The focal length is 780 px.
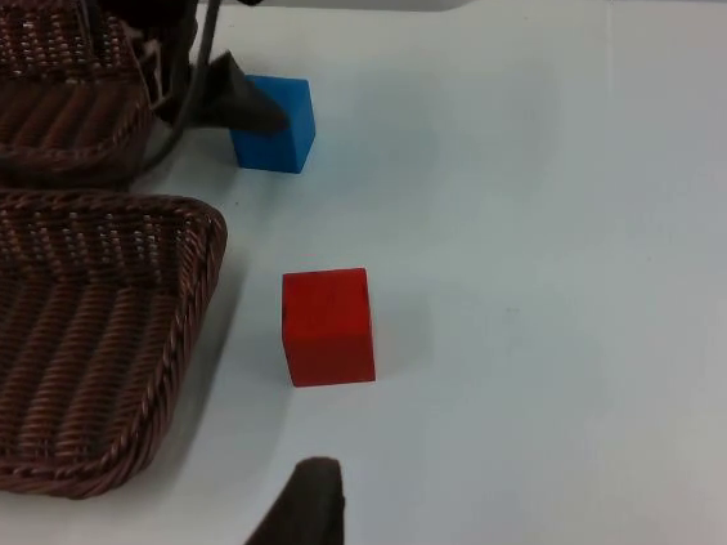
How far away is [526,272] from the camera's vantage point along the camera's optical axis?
1.688ft

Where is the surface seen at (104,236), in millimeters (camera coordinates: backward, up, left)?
(-497, 22, 162)

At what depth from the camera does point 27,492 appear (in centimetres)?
37.3

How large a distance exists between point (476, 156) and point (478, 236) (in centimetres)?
8.5

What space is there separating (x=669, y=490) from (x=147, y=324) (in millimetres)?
315

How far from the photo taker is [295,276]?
45.9 cm

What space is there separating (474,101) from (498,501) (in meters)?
0.348

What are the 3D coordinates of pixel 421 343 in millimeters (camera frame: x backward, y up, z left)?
(-481, -44, -36)

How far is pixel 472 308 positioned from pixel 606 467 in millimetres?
129

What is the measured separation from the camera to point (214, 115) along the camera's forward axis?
44.8 centimetres

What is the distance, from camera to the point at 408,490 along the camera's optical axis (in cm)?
41.7

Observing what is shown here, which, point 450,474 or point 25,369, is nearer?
point 450,474

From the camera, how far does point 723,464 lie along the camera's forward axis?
415 millimetres

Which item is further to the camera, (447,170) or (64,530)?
(447,170)

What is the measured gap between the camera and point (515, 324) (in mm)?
487

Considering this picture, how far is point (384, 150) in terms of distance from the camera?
0.607m

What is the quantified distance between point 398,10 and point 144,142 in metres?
0.301

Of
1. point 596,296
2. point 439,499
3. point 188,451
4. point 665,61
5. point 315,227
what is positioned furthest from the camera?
point 665,61

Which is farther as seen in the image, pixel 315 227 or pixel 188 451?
pixel 315 227

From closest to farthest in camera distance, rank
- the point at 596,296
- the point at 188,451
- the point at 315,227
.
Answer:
the point at 188,451 → the point at 596,296 → the point at 315,227

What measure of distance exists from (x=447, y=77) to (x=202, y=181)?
0.734 feet

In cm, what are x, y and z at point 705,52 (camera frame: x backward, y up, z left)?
(-66.6, 18.5, -28.7)

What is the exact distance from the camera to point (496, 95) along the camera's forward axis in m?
0.644
